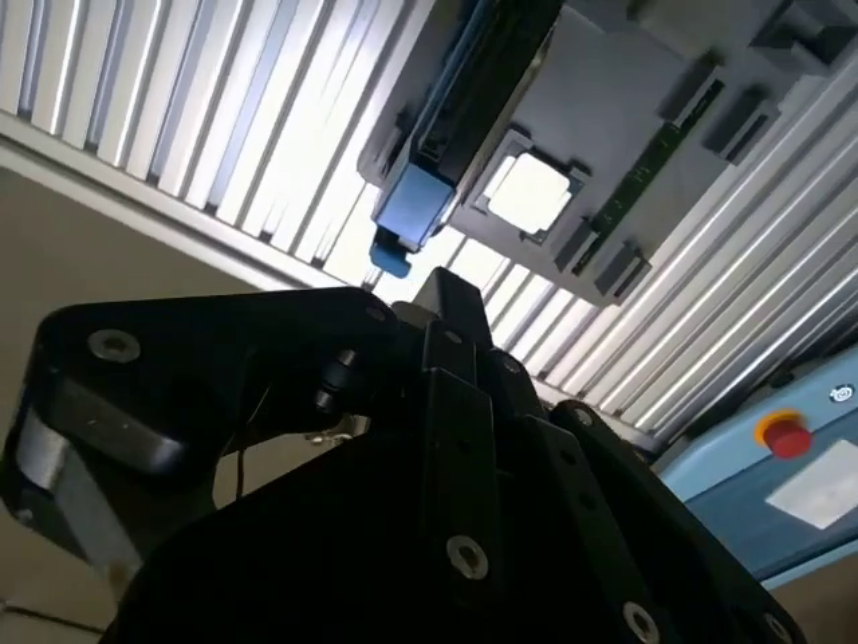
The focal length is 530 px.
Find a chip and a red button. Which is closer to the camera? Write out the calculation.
Chip: pixel (530, 188), depth ≈ 32.8 cm
Red button: pixel (784, 432), depth ≈ 38.6 cm
Comparison: 32.8 < 38.6
Answer: chip
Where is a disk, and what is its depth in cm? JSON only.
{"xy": [417, 201], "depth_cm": 19.3}
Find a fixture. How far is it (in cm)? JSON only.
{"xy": [630, 81], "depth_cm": 31.0}
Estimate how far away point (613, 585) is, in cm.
6.8
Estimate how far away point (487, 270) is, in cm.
37.9
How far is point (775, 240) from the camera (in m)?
0.368
